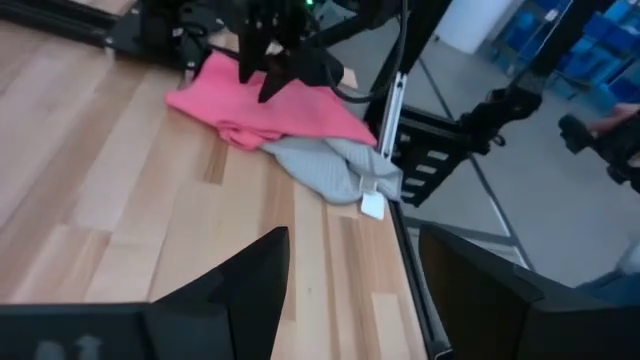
camera to point [316, 165] distance pls
In millimeters, please. Leave out the unit.
Answer:
441
Could you estimate how much farther point [561, 152] is from the camera than point [444, 299] (millimeters)? Leave out the unit.
Answer:
3112
Between point [284, 193] and point [478, 208], which is at greater depth?
Answer:
point [478, 208]
Which one is closer up, point [526, 284] or point [203, 130]?
Answer:
point [526, 284]
I want to know how far point [561, 152] is from point [478, 208]. In millimeters, please. Leave out the unit.
Answer:
1884
